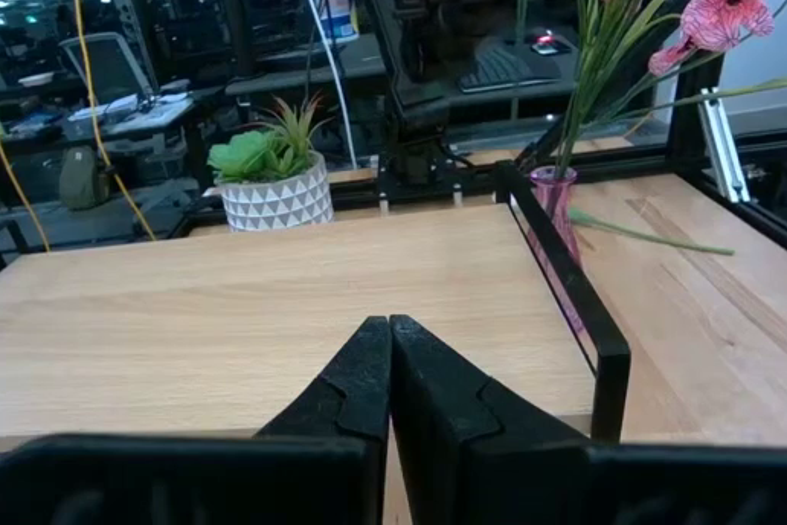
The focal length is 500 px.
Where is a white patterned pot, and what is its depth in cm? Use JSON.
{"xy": [287, 203], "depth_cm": 56.3}
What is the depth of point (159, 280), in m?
0.34
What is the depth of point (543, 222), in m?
0.26
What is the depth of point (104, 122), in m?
2.04
